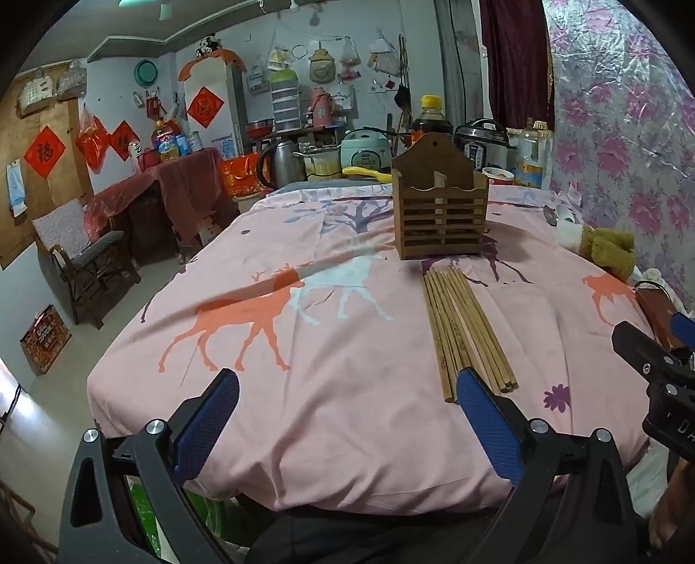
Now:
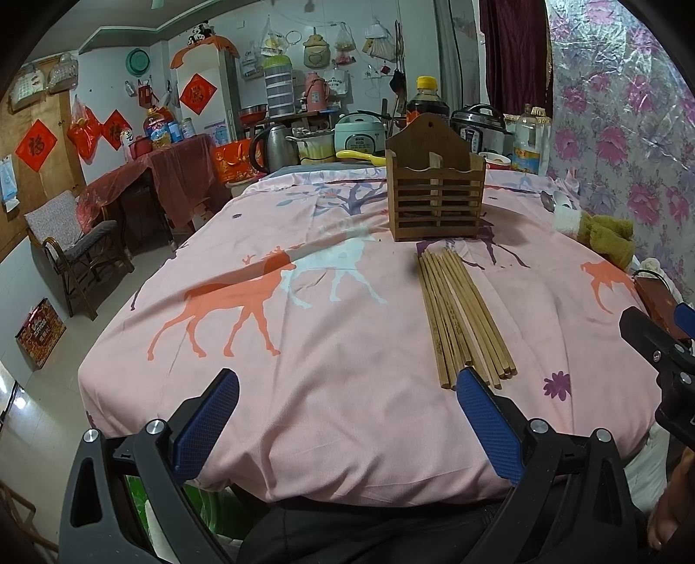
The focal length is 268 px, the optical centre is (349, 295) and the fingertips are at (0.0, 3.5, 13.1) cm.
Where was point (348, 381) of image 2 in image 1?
[356, 394]
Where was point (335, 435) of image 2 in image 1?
[343, 446]
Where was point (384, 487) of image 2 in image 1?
[389, 495]
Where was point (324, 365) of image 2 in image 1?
[333, 380]
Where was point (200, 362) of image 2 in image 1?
[210, 375]
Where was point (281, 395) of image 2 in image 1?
[292, 408]
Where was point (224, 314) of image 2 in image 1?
[235, 329]
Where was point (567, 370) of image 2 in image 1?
[567, 383]
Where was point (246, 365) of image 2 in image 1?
[256, 379]
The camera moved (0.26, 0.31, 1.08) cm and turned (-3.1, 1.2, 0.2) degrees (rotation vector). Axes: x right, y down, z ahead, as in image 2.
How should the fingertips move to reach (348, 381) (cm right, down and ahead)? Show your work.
Same point in image 1: (356, 394)
Lens distortion: small
Without the rotation = (356, 394) rotated by (3.1, -1.2, -0.2) degrees = (351, 378)
Parallax in x = 351 − 348 = 3 px, too small to triangulate
Depth by eye ≈ 22.1 cm
Right of the camera ≈ -0.1 cm
Down from the camera ≈ 7.3 cm
Offset = (right, down, depth) − fingertips = (-0.1, 7.3, 22.1) − (0.0, 3.5, 13.1) = (-0.1, 3.8, 9.0) cm
Between the fingers? no
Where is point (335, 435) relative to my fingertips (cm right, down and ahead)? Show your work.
Same point in image 1: (343, 446)
Lens distortion: too large to triangulate
Depth by eye ≈ 18.2 cm
Right of the camera ≈ -1.1 cm
Down from the camera ≈ 10.6 cm
Offset = (right, down, depth) − fingertips = (-1.1, 10.6, 18.2) − (0.0, 3.5, 13.1) = (-1.1, 7.1, 5.1) cm
Between the fingers? no
